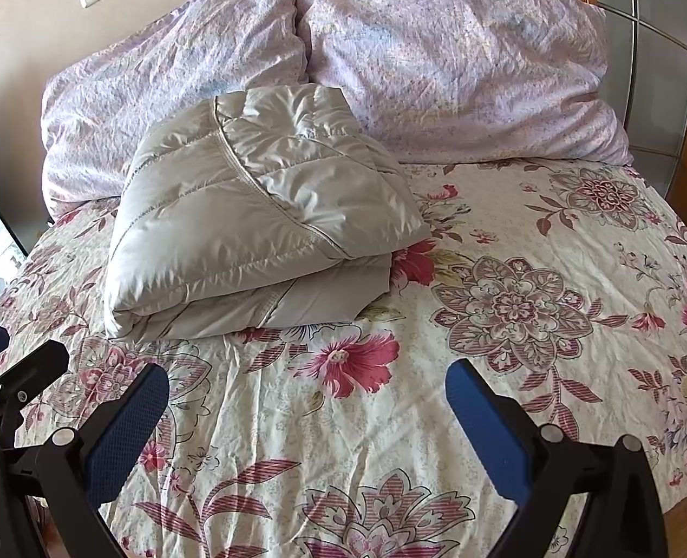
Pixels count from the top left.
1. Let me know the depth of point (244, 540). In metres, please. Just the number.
0.162
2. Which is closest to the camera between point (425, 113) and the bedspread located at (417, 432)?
bedspread located at (417, 432)
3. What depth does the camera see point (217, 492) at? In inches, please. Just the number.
7.3
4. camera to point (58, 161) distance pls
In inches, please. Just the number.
18.6
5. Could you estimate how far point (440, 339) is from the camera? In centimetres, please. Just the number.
25.9
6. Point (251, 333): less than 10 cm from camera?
No.
